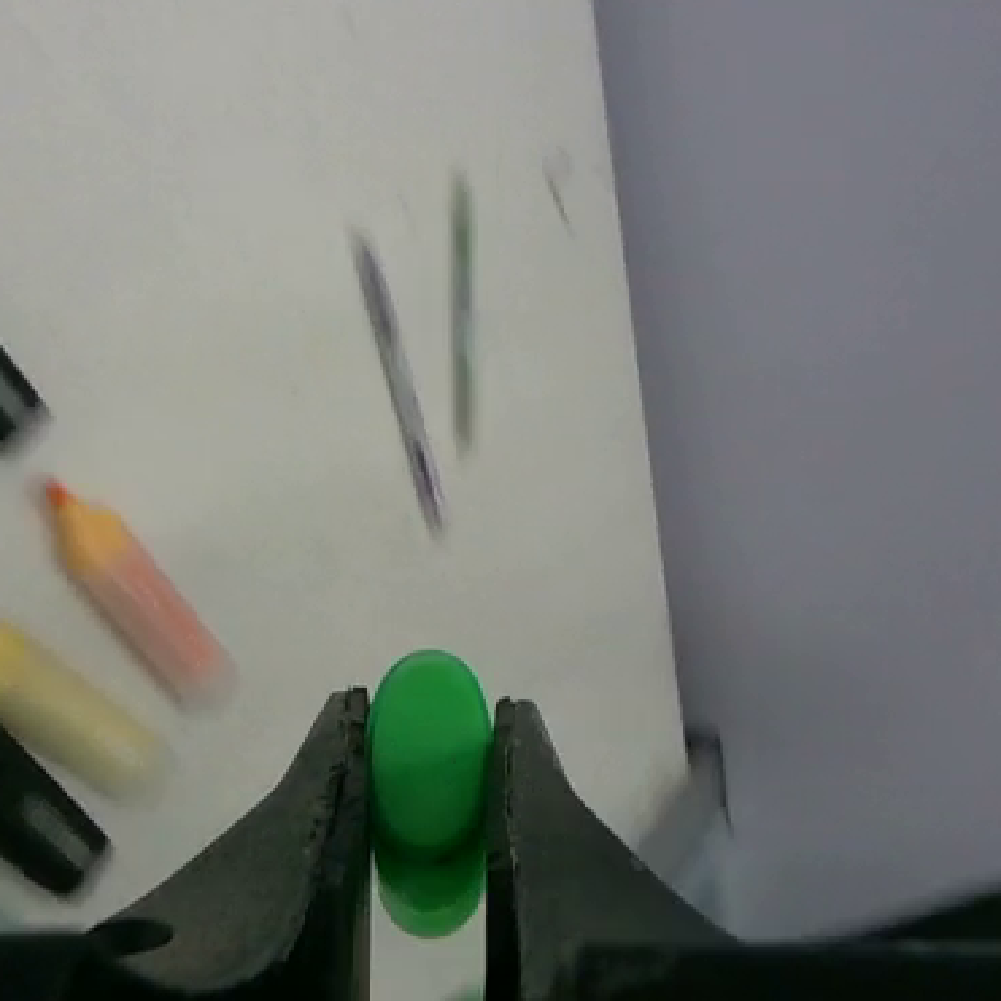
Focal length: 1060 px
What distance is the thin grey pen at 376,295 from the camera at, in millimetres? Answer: 483
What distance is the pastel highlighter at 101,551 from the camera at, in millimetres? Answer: 336
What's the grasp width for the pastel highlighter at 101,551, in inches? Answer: 0.9
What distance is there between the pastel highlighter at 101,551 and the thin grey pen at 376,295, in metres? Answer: 0.199
